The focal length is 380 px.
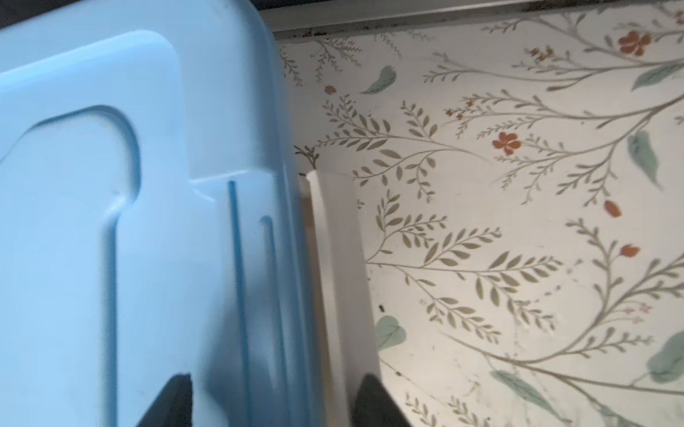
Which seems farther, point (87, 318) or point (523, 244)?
point (523, 244)

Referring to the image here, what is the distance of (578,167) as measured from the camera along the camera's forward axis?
0.864ft

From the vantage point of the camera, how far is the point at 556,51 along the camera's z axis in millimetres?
272

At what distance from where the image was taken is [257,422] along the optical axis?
3.78 inches

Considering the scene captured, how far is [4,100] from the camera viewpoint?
4.64 inches

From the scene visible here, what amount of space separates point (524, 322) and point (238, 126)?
221mm

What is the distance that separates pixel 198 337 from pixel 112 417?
0.114ft

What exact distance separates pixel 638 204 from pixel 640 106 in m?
0.06

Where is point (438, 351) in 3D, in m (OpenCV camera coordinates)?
(0.056, 0.079, 0.263)

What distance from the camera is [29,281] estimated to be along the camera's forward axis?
11.0 centimetres

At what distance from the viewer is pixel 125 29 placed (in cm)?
10.9

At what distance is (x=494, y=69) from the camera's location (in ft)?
0.91

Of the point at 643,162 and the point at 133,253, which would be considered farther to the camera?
the point at 643,162

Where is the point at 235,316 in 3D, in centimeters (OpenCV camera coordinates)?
(-2.8, 2.5, 9.8)

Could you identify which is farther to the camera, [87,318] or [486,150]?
[486,150]

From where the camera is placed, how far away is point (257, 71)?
0.349 feet

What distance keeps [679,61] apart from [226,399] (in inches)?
12.19

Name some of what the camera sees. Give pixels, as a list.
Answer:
- white clasp (339, 259)
